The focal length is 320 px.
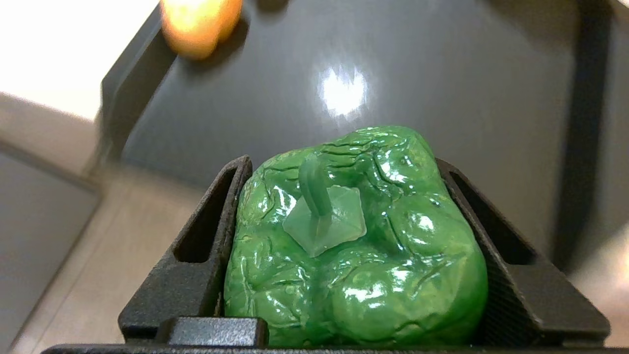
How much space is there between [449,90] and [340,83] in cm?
9.2

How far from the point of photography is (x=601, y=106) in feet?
0.723

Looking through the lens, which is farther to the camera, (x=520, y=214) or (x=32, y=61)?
(x=32, y=61)

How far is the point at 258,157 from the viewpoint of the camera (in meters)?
0.255

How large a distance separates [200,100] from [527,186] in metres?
0.277

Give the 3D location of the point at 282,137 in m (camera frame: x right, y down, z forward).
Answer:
(-0.027, -0.032, 0.262)

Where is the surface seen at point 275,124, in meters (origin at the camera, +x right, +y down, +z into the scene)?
(-0.034, -0.044, 0.268)

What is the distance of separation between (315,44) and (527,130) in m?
0.195

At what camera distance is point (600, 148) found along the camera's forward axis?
20.8 centimetres

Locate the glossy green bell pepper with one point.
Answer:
(358, 246)

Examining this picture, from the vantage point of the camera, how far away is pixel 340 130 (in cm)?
26.0

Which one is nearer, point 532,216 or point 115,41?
point 532,216

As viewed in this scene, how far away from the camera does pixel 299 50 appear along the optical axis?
0.302 metres

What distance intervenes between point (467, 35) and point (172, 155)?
10.95 inches

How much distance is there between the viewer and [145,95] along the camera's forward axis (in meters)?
0.309

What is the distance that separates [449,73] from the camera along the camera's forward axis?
269mm

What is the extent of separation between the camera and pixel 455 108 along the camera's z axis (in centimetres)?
25.6
